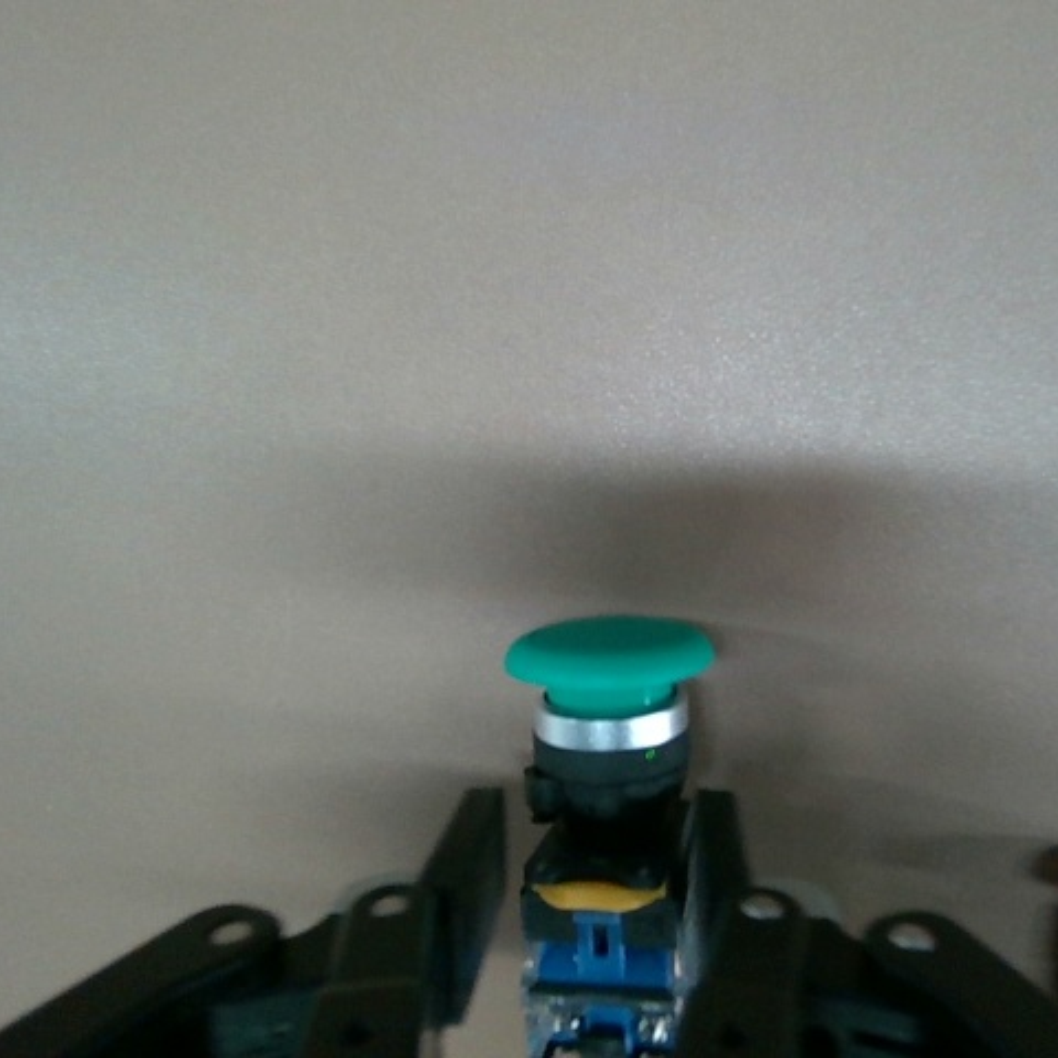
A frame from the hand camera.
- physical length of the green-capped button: 36 millimetres
